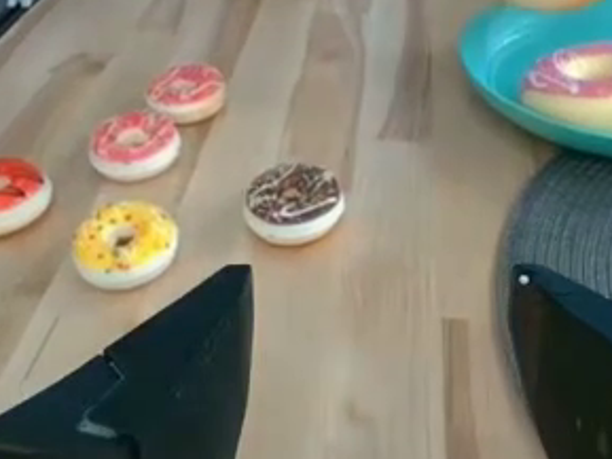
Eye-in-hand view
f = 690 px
Q: If I want to set a napkin beside the yellow sprinkled donut @ (126, 244) on the side facing the pink donut @ (604, 85), which side of the yellow sprinkled donut @ (126, 244) is that in the image, left or right?
A: right
Q: Is the left half of the image free of the yellow sprinkled donut @ (126, 244)?
A: no
Q: Scanning the photo from its left edge to its right, does the centre come before or after the pink donut @ (604, 85)?
A: before
